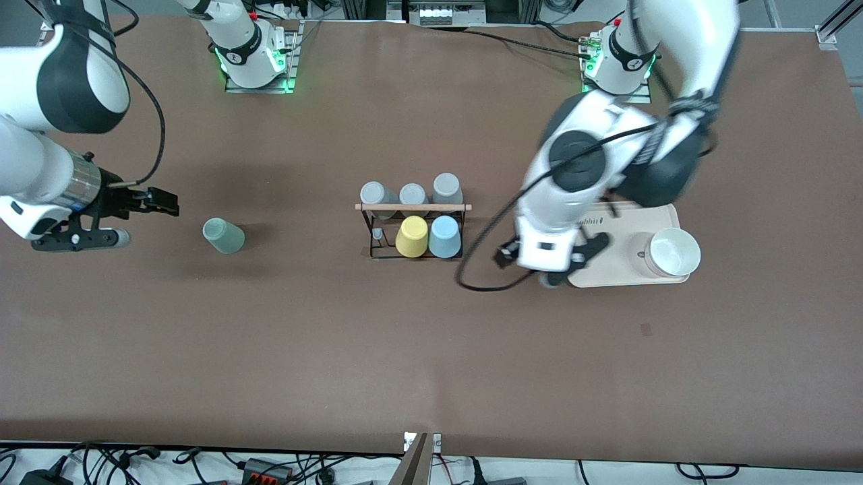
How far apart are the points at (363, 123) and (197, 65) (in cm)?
53.7
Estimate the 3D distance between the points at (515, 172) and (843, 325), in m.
0.859
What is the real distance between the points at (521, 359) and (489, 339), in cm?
8.6
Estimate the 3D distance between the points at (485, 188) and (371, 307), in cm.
43.0
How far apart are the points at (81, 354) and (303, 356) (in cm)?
51.9
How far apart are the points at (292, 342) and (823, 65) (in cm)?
169.7
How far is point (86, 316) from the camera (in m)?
1.058
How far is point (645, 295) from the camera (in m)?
1.075
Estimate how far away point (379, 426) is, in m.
0.978
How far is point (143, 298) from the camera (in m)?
1.072
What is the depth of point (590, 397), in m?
0.999
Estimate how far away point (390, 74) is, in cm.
127.2
